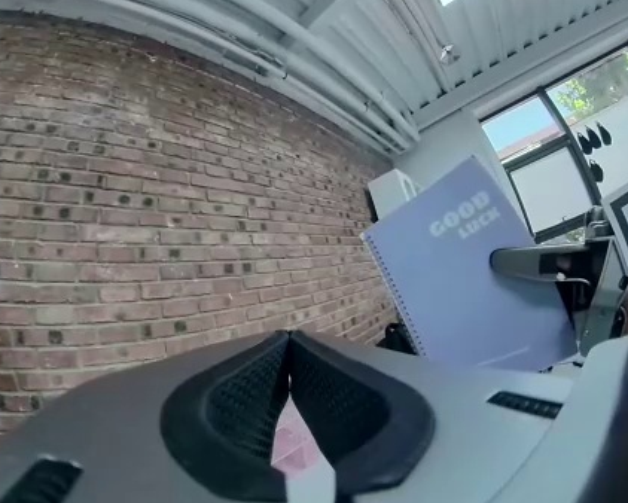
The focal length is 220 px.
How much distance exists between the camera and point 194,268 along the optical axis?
0.702m

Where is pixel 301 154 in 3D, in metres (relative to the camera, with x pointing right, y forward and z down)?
(-0.072, 1.327, -0.614)

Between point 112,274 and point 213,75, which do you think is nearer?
point 112,274

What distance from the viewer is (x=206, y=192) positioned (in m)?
0.793

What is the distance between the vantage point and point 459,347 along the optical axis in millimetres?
249

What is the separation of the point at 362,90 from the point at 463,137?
1.554m

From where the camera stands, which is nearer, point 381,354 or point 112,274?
point 381,354

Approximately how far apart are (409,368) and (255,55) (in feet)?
5.037

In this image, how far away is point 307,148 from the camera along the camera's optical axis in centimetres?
139.7

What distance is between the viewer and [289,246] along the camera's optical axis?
3.463 ft

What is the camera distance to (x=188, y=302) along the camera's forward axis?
0.663 m

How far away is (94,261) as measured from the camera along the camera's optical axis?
0.472 meters

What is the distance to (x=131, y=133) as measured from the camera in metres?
0.596

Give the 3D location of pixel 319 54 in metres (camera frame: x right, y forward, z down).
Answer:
(0.065, 1.093, -1.224)

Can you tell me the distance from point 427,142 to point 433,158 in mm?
226

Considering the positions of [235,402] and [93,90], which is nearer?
[235,402]

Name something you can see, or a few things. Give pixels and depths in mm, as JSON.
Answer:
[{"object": "notebook", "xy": [473, 271], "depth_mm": 246}]

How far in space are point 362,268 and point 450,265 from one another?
4.046 ft
